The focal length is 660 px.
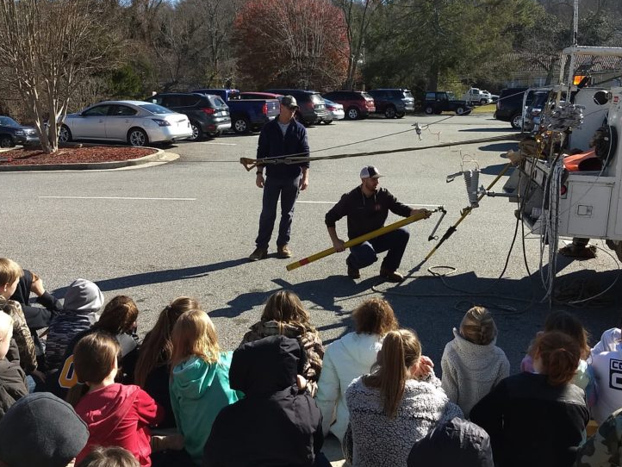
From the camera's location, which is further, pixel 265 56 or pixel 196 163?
pixel 265 56

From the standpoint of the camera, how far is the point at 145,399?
3.40 m

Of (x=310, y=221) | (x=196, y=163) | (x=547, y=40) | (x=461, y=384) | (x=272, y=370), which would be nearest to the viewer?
(x=272, y=370)

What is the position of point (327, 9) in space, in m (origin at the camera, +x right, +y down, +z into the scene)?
(1.27, -16.91, 48.91)

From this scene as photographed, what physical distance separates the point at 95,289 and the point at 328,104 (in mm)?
28415

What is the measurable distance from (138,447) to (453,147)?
716 inches

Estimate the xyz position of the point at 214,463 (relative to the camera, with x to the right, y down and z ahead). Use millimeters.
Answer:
(-412, 979, 2894)

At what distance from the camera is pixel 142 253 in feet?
26.9

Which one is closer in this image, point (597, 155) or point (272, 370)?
point (272, 370)

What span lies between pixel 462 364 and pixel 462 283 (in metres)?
3.45

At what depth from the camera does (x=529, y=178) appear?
6.28m

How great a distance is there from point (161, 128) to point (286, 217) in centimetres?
1361

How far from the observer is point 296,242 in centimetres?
856

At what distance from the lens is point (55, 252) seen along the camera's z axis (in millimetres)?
8287

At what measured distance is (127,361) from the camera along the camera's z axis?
4.06m

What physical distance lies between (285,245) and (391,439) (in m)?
5.03

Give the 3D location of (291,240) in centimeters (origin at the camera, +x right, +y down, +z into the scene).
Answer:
(-25, 9, 865)

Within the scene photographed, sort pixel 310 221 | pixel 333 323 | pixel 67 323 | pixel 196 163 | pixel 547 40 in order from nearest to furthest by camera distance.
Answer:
1. pixel 67 323
2. pixel 333 323
3. pixel 310 221
4. pixel 196 163
5. pixel 547 40

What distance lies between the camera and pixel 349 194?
7199mm

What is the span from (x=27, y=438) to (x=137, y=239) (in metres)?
6.57

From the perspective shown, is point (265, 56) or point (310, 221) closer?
point (310, 221)

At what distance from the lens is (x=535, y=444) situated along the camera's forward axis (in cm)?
315

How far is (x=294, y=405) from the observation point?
114 inches
